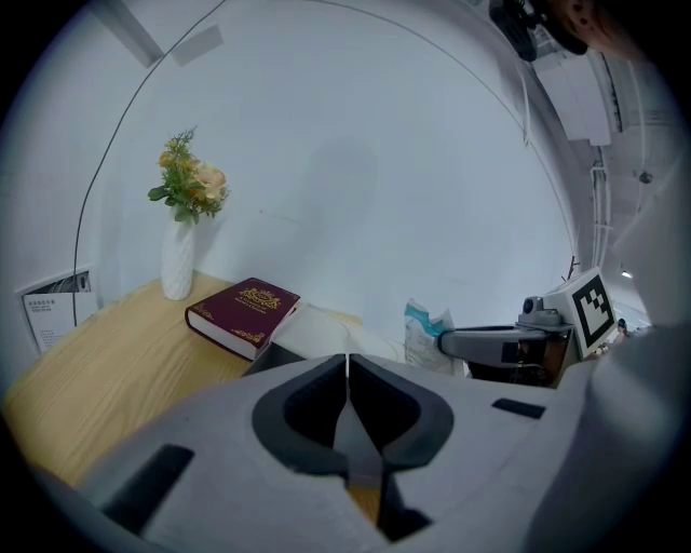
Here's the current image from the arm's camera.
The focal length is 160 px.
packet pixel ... <424, 333>
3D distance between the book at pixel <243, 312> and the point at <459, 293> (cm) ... 73
